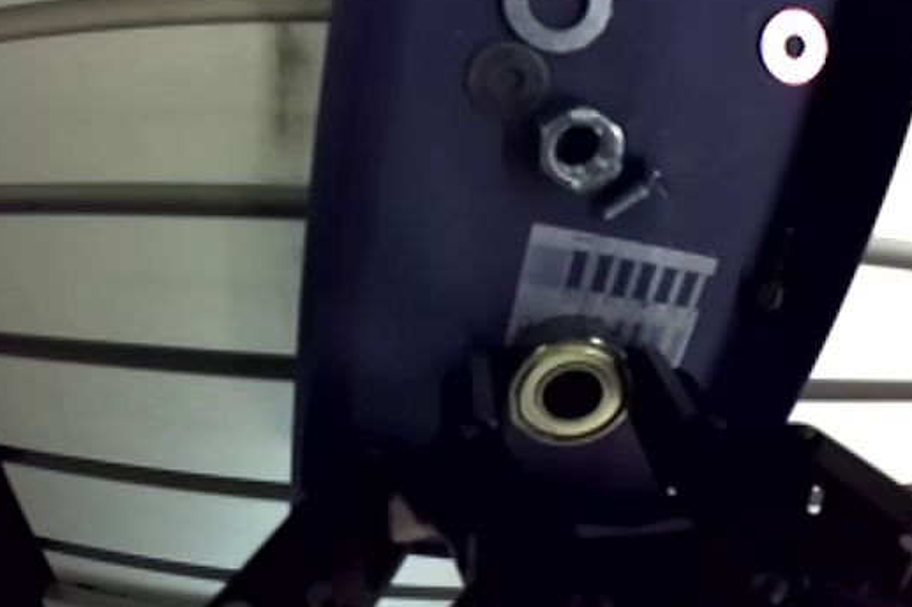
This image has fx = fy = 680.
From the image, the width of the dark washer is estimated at 0.7 in.
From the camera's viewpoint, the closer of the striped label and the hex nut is the hex nut.
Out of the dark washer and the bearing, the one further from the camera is the bearing.
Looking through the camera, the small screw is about 5.9 in away.
